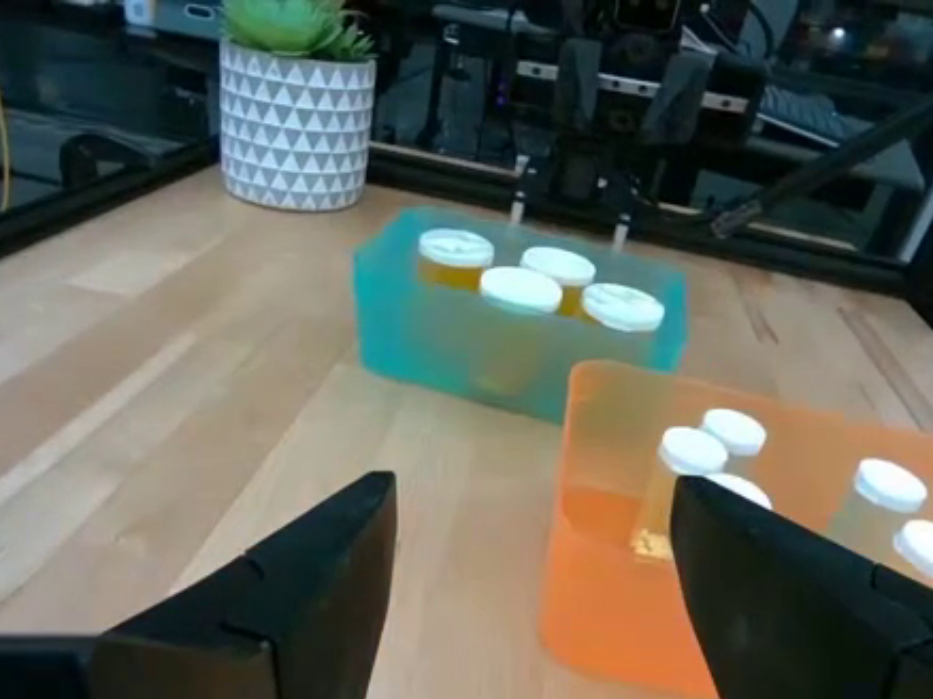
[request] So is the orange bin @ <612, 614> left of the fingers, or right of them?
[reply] right
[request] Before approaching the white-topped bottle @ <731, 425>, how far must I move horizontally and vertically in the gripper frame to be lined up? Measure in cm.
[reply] 9.8 cm right, 5.8 cm down
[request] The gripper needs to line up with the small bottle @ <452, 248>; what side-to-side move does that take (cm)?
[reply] 2.4 cm left
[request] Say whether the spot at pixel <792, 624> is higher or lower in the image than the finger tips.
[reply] lower
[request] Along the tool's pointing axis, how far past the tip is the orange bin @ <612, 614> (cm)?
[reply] about 9.6 cm
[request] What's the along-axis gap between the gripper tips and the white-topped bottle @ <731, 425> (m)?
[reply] about 0.174 m
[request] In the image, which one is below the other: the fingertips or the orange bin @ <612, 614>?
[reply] the orange bin @ <612, 614>
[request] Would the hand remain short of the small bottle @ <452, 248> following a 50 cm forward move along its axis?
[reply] no
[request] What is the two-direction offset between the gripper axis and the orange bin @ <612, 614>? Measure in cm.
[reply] 3.6 cm right, 9.5 cm down
